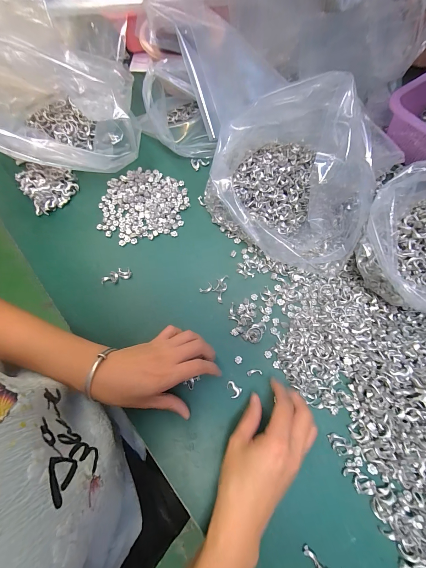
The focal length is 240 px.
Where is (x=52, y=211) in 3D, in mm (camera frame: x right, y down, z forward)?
(-261, -118, 398)

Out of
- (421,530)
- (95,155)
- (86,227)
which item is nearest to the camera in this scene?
(421,530)

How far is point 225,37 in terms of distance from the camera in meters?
0.359

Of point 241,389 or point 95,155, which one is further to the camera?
point 95,155

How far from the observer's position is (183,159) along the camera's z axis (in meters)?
0.438

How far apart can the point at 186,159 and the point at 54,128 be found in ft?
0.785

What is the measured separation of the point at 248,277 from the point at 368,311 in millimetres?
166

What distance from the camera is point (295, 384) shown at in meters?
0.302

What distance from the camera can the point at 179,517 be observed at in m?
0.374

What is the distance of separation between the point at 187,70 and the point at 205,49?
0.036 meters

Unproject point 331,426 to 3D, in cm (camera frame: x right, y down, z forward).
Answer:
(14.0, 16.9, 29.1)

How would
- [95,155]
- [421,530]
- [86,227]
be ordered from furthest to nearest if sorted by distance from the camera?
[86,227] > [95,155] > [421,530]

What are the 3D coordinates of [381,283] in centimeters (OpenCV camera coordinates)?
(21.3, -0.1, 31.0)

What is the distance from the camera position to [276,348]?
1.044ft

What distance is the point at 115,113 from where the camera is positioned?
326 millimetres

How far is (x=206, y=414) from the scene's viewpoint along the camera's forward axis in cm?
29.8

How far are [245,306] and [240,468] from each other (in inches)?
7.07

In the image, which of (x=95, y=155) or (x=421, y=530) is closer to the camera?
(x=421, y=530)

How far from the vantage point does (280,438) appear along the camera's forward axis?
22.5 cm

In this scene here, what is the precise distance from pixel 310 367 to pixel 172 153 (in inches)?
16.44

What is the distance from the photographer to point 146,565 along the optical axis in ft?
1.162

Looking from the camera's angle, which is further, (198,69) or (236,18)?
(236,18)

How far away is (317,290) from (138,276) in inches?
10.25
